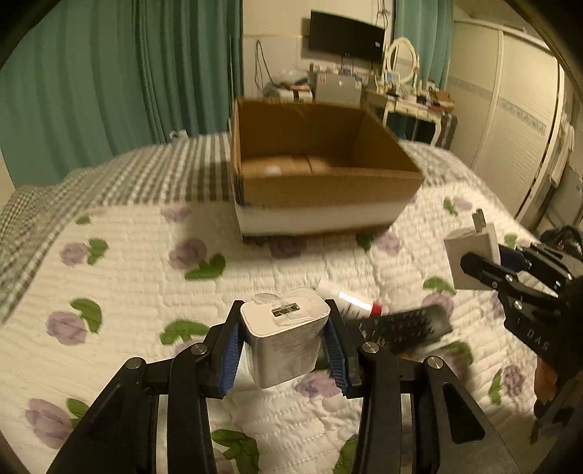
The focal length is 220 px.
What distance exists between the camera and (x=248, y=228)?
0.238 meters

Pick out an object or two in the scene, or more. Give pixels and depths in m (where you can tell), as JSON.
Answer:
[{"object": "open cardboard box", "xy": [328, 182], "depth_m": 0.198}, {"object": "white wardrobe", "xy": [517, 128]}, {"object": "white USB charger block", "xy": [286, 335], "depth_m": 0.093}, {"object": "grey checked blanket", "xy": [153, 171], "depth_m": 0.337}]

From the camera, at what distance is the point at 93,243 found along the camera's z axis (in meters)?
0.217

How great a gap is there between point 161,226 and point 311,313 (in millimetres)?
245

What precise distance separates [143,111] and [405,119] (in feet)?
8.400

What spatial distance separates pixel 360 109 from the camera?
305mm

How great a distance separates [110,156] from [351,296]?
153.4 cm

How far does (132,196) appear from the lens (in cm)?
28.4

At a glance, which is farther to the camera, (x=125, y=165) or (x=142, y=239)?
(x=125, y=165)

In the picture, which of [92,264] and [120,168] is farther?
[120,168]

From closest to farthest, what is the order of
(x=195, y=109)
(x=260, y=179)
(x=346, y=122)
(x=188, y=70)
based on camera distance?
1. (x=260, y=179)
2. (x=346, y=122)
3. (x=188, y=70)
4. (x=195, y=109)

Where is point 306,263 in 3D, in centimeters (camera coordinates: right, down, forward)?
(2.8, 1.6, 26.3)

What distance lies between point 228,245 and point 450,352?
0.929 feet

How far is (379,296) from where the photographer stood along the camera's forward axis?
240mm

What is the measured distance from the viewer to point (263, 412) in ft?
0.453

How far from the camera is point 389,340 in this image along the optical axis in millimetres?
177

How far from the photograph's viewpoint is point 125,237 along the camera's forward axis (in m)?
0.240

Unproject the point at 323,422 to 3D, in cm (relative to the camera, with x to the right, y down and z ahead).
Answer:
(3.0, 12.9, 12.9)
